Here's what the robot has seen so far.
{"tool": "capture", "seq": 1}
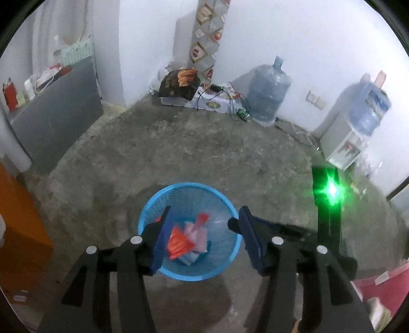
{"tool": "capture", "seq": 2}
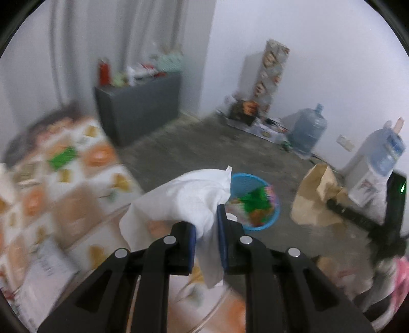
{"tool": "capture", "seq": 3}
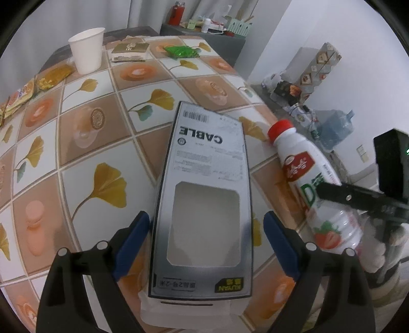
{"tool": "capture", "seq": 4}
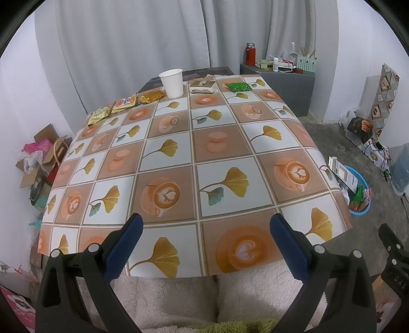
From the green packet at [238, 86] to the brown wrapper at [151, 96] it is eleven inches.
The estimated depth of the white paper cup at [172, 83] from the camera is sixteen inches.
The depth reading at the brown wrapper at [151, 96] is eighteen inches.
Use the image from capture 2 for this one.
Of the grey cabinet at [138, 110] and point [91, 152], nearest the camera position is point [91, 152].
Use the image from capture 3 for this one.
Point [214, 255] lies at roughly four inches from the camera.
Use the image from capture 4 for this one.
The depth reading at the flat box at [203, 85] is seventeen inches.
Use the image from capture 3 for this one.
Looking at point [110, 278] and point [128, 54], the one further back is point [128, 54].
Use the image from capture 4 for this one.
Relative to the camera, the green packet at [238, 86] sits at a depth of sixteen inches.
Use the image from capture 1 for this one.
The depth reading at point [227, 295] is seventeen inches.
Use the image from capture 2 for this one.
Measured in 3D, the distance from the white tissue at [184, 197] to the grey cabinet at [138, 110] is thirty-seven inches.
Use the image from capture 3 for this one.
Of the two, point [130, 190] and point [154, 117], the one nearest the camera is point [130, 190].
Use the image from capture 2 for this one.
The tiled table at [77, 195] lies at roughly eight inches from the camera.
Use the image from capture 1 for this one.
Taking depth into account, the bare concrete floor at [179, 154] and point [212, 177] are eight inches apart.
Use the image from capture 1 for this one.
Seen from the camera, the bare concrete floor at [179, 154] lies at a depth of twenty-nine inches.
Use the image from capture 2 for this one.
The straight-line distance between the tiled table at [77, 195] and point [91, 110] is thirty-seven inches.
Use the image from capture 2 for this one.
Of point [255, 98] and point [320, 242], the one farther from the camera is point [255, 98].
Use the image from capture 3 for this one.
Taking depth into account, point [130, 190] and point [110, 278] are four inches apart.
